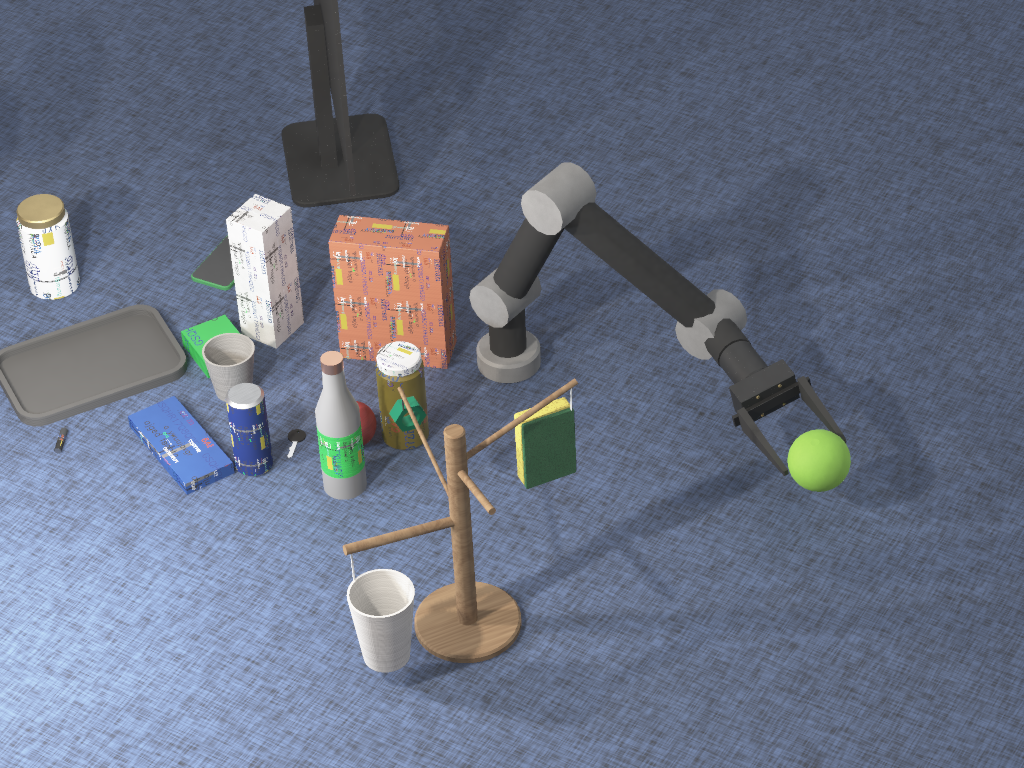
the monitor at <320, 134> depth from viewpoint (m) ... 4.25
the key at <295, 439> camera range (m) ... 3.83
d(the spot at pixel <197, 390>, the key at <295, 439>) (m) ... 0.19
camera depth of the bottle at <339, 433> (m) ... 3.65
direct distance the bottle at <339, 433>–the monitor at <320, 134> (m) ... 0.75
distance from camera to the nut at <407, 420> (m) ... 3.53
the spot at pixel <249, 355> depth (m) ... 3.89
